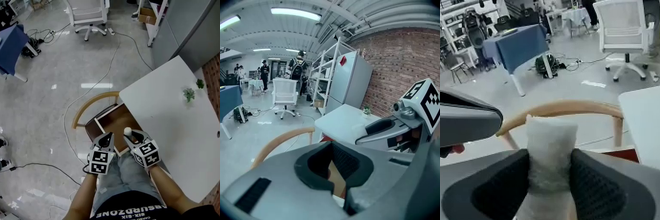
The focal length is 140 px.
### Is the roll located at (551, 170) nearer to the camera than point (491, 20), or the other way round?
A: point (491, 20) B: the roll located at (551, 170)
B

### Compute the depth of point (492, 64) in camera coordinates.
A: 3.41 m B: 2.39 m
A

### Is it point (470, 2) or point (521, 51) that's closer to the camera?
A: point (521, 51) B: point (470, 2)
A

